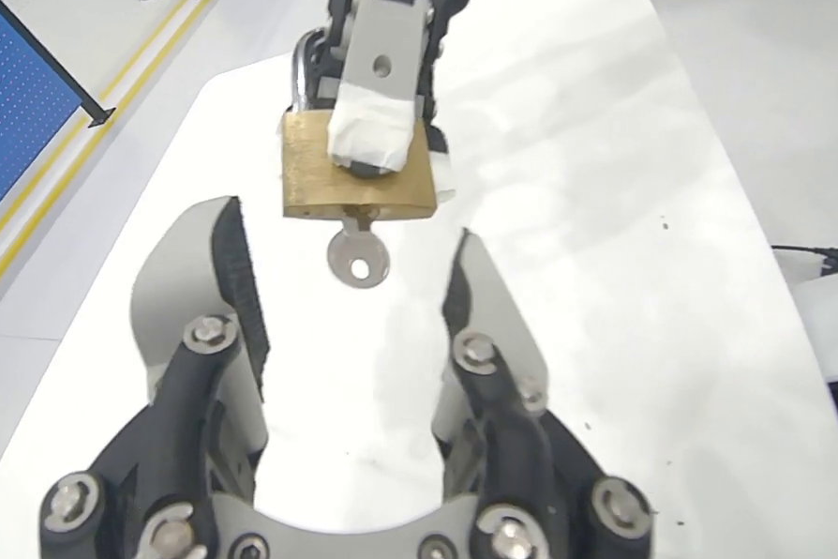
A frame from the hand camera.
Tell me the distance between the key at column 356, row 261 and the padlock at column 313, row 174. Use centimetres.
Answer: They're about 3.1cm apart.
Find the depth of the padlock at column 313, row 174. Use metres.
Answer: I'd estimate 0.128m.
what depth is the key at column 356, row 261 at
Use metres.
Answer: The key at column 356, row 261 sits about 0.141m away.
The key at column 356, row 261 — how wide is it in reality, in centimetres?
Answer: About 2.1cm, judging by the image.
